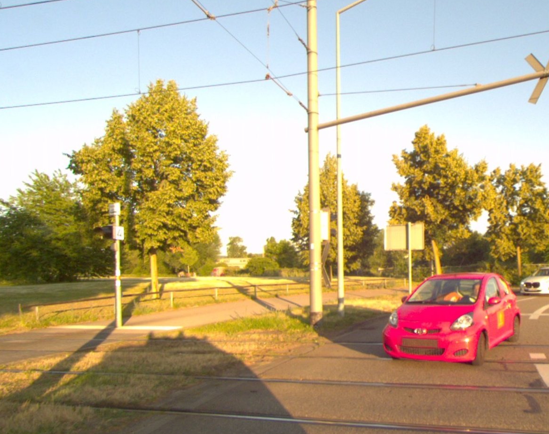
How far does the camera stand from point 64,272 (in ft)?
140

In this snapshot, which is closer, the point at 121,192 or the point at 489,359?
the point at 489,359

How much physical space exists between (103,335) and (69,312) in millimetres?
5699

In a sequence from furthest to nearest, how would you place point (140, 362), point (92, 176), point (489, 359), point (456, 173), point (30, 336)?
point (456, 173)
point (92, 176)
point (30, 336)
point (140, 362)
point (489, 359)

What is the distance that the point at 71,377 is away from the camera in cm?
808

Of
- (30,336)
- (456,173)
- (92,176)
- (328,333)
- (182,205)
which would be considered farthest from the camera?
(182,205)

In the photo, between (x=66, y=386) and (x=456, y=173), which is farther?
(x=456, y=173)

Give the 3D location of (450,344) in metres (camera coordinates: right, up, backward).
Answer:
(2.60, -1.88, -5.82)

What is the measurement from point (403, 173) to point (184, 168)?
10708 millimetres

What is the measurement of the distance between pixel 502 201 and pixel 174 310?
2158cm

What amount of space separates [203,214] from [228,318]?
621cm

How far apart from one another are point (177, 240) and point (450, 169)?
44.9 ft

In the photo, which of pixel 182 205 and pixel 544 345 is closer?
pixel 544 345

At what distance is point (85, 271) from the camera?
4910 cm

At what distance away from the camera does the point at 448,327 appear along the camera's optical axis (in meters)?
6.05

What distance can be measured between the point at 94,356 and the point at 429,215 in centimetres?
1500

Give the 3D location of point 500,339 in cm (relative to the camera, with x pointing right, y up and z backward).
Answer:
(398, -213, -669)

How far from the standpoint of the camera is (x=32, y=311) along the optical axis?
1470 centimetres

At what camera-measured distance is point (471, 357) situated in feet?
18.8

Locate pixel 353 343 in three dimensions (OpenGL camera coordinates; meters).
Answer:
(1.79, -2.82, -9.28)

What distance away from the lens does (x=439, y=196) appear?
2174 centimetres

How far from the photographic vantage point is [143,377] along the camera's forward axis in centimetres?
770

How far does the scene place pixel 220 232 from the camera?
20.7 metres
